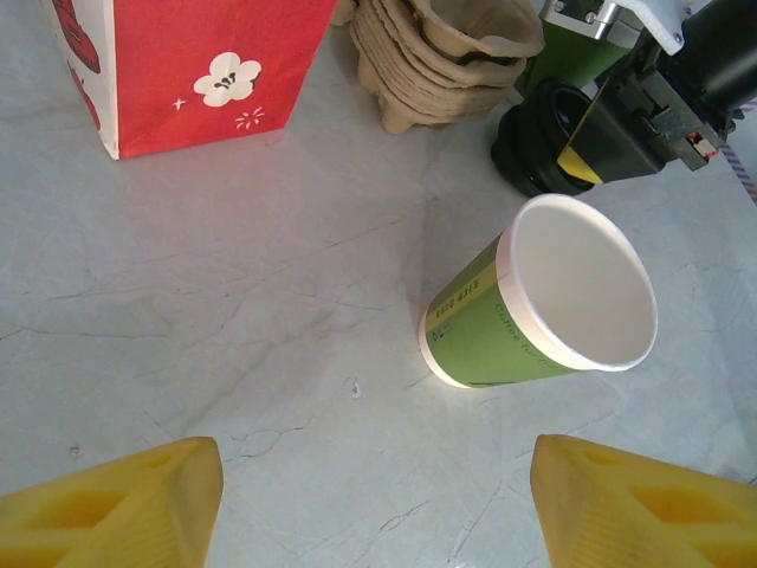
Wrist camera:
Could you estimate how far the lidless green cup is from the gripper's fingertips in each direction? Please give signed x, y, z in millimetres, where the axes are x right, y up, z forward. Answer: (102, 28, 165)
